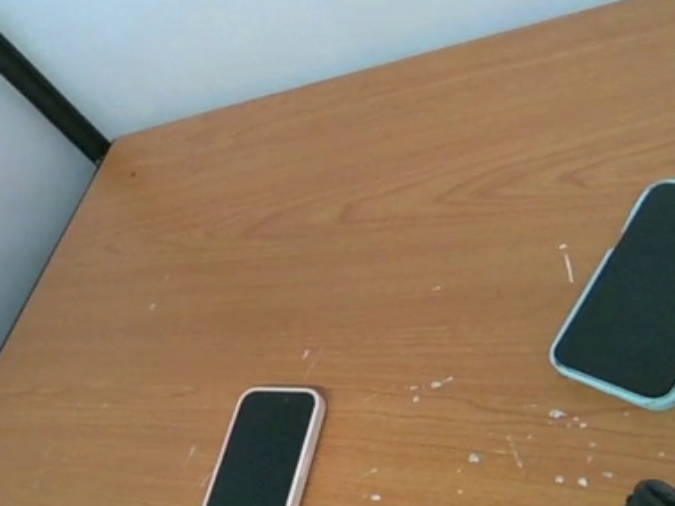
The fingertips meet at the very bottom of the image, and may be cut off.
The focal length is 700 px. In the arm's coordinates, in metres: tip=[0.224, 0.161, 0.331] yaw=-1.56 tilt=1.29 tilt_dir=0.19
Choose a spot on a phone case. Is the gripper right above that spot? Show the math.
Phone case: pixel (661, 403)
Where the gripper would land: below the picture
Offset right in the picture ≈ 0.056 m
Offset up in the picture ≈ 0.164 m
Picture right, in the arm's axes = (cos(yaw), sin(yaw)) = (cos(-1.56), sin(-1.56)) = (0.011, -1.000)
Picture up, in the arm's axes = (-sin(yaw), cos(yaw)) = (1.000, 0.011)
Move = offset right × picture right + offset up × picture up = 0.056 × (0.011, -1.000) + 0.164 × (1.000, 0.011) = (0.165, -0.054) m
New position = tip + move = (0.224, 0.161) + (0.165, -0.054) = (0.389, 0.107) m
Distance to move = √(0.165² + (-0.054)²) = 0.174 m
Lined up (within 0.02 m)? 0.174 ≥ 0.02, so no
